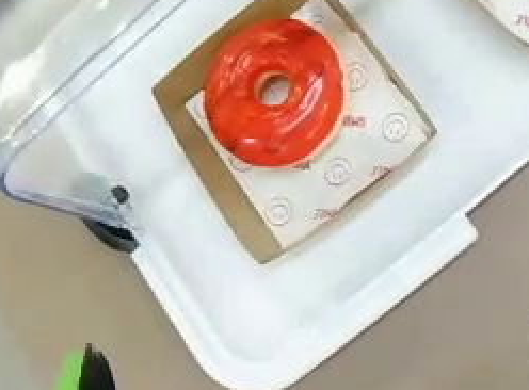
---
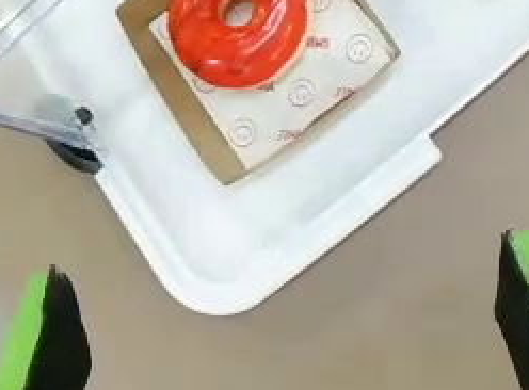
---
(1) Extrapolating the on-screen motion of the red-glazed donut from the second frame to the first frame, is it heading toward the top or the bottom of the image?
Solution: the bottom
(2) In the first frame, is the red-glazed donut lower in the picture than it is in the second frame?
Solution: yes
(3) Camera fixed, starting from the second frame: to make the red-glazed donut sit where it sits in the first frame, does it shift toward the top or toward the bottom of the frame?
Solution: toward the bottom
